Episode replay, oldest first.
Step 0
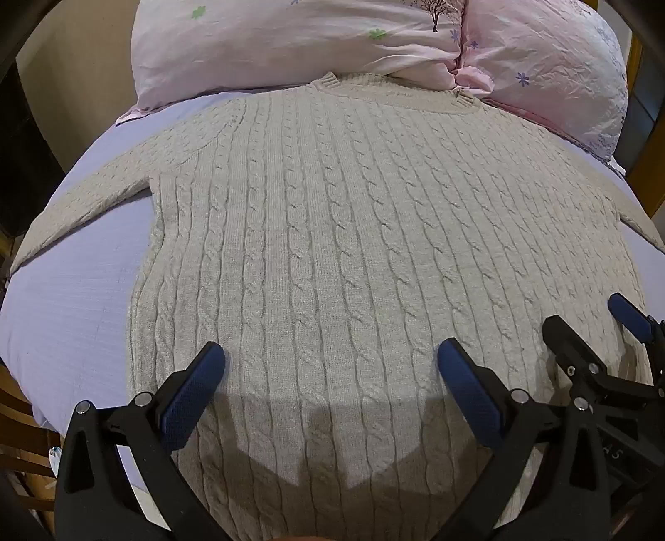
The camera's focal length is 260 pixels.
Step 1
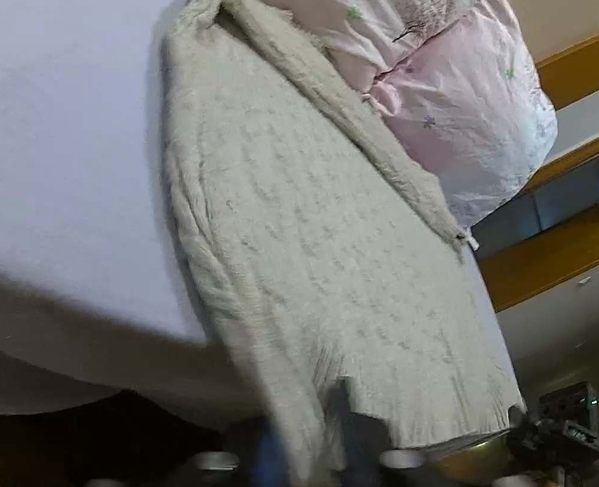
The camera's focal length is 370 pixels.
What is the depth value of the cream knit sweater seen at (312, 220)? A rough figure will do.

0.17 m

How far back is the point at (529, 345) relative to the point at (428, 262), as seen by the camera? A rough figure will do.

1.96 m

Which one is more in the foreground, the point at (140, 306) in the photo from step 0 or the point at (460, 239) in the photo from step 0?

The point at (140, 306) in the photo from step 0

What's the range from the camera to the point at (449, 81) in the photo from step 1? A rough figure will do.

0.52 m

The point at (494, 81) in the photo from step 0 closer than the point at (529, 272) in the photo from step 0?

No

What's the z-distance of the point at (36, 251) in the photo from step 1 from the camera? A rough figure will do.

0.06 m

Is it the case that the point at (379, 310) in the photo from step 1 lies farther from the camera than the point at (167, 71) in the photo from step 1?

Yes

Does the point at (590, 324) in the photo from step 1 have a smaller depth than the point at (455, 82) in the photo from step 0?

No

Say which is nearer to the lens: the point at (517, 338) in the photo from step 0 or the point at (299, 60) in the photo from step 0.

The point at (517, 338) in the photo from step 0

